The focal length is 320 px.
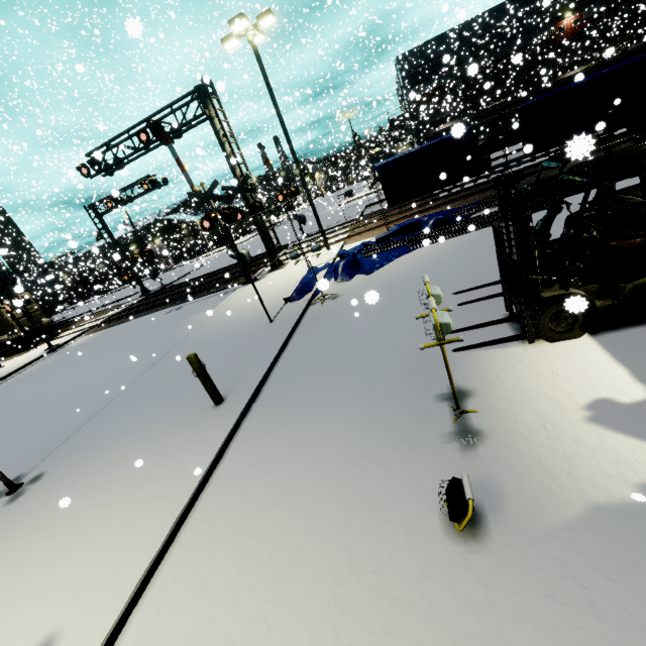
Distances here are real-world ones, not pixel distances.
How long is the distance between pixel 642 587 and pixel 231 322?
1090cm

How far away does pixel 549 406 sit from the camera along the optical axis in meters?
3.80

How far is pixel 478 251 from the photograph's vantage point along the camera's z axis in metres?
9.19

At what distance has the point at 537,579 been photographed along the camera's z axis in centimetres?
247

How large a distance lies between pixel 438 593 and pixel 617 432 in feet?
7.79

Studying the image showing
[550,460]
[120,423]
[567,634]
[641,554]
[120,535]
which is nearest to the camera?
[567,634]

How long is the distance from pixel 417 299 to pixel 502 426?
14.6ft

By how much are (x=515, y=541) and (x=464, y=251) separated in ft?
27.4

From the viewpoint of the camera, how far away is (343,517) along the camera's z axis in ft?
11.5

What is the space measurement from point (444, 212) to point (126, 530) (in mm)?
14842

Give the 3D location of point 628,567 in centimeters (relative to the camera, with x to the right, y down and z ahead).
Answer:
(222, 178, 235)

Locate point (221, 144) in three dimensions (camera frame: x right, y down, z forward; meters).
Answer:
(-4.82, -8.46, 15.34)

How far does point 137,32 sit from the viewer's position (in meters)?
3.31

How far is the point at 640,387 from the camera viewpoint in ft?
11.8

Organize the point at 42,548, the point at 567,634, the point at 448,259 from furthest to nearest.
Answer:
the point at 448,259 > the point at 42,548 > the point at 567,634

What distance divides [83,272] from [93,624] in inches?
2924

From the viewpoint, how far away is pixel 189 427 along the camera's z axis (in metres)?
6.09

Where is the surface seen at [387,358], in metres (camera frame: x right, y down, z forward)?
(1.19, 0.66, 5.98)

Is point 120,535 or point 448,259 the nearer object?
point 120,535

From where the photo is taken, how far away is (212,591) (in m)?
3.30

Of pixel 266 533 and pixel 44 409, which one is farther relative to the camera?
pixel 44 409

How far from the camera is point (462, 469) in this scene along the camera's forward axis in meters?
3.49

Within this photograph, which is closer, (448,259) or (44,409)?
(448,259)
